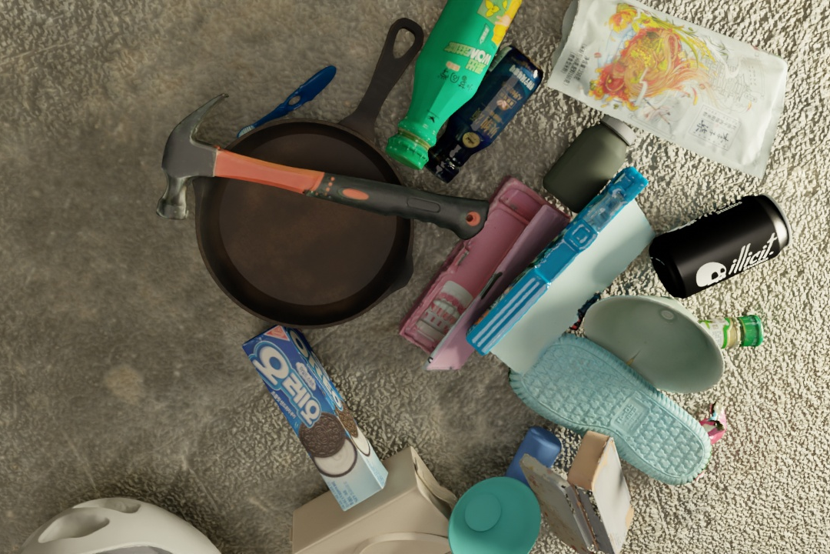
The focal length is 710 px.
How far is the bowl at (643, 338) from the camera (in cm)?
84.4
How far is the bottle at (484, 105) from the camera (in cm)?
76.4
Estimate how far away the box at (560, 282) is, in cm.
78.6
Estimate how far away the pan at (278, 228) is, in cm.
76.8
